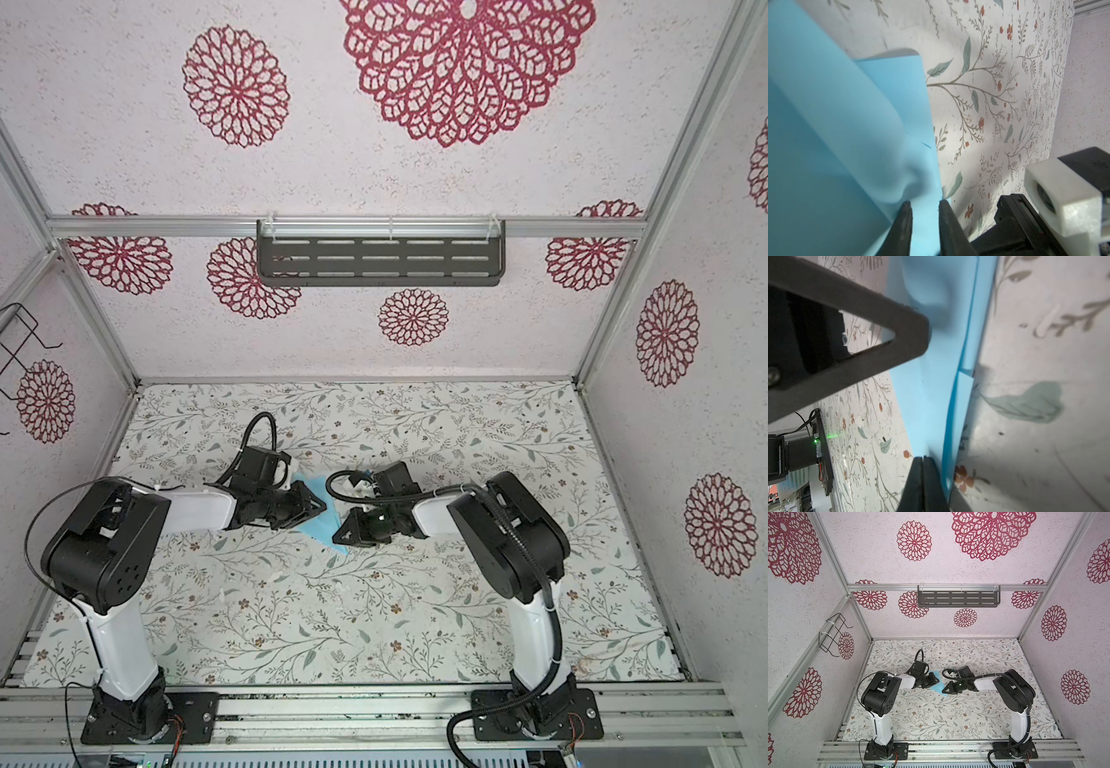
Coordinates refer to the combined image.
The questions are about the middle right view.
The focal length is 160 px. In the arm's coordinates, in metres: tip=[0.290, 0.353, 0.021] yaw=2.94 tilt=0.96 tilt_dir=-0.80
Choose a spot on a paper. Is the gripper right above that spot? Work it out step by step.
Paper: pixel (933, 386)
Where the gripper would land: (929, 462)
Offset right in the picture ≈ 0.008 m
Offset up in the picture ≈ 0.046 m
Picture right, in the arm's axes = (cos(yaw), sin(yaw)) = (cos(2.94), sin(2.94)) = (-0.980, 0.200)
Picture up, in the arm's axes = (-sin(yaw), cos(yaw)) = (-0.200, -0.980)
Move = offset right × picture right + offset up × picture up = 0.008 × (-0.980, 0.200) + 0.046 × (-0.200, -0.980) = (-0.017, -0.043) m
Goal = tip + move = (0.290, 0.353) + (-0.017, -0.043) = (0.273, 0.310) m
Distance to move = √((-0.017)² + (-0.043)²) = 0.046 m
Lined up (within 0.02 m)? 0.046 ≥ 0.02, so no
